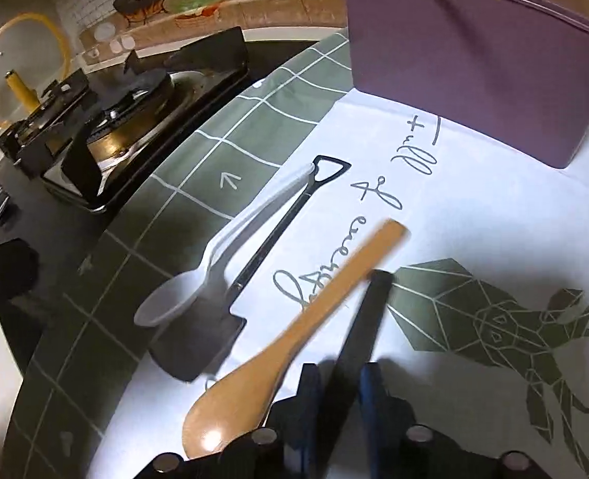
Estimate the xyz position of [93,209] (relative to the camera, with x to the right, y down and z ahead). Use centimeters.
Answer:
(-15.5, -2.9, 21.4)

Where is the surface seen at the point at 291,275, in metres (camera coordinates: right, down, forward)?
(-0.001, 0.017, 0.155)

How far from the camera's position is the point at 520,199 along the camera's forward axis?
154mm

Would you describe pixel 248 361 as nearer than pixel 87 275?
Yes

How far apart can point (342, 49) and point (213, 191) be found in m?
0.207

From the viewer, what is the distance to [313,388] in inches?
3.95

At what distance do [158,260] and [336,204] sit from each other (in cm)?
10.5

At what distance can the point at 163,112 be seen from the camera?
10.79 inches

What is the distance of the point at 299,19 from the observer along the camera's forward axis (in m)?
0.377

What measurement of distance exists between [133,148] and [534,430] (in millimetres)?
338

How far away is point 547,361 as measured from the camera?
102 mm

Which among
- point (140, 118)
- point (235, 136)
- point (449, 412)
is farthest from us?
point (140, 118)

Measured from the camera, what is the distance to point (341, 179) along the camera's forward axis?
0.186 meters

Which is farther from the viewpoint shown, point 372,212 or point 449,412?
point 372,212

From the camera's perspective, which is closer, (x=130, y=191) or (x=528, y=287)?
(x=528, y=287)

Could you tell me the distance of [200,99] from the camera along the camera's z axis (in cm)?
26.2

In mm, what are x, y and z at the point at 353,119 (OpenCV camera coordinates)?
(39, -87, 218)

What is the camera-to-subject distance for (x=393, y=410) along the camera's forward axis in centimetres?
8.2

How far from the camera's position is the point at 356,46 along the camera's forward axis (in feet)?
0.690

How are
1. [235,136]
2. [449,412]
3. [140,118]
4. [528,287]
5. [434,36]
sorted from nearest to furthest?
1. [449,412]
2. [528,287]
3. [434,36]
4. [235,136]
5. [140,118]

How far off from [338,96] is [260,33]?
25.0cm

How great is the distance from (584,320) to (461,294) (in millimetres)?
70

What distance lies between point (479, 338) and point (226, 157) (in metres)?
0.182
